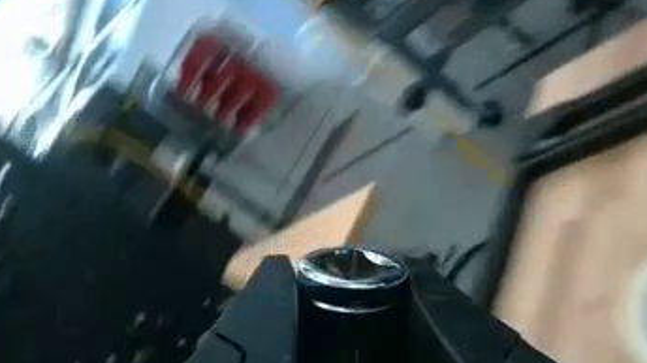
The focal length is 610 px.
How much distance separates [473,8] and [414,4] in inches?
11.02

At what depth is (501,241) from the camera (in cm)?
59.5

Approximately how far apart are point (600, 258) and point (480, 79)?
286.3 cm

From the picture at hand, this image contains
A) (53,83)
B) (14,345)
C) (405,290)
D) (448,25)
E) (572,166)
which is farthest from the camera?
(53,83)

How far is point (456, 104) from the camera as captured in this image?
2.966 meters

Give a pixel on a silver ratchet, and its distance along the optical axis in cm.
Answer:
(347, 347), 8.5 cm

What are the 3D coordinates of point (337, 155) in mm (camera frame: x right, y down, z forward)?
(97, -185, 4301)

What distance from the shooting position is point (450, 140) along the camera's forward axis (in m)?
3.257

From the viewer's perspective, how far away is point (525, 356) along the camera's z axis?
0.228ft

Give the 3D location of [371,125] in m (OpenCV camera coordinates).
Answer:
(0.324, -0.383, 4.162)

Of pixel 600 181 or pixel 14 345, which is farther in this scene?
pixel 600 181

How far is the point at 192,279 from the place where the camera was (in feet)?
1.155

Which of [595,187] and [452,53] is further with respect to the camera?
[452,53]

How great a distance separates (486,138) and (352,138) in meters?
1.512

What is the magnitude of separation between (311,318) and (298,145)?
420.3 centimetres

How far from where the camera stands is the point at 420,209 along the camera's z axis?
3.023 m

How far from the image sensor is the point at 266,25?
4.270m

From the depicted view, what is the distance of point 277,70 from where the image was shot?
4.123 meters
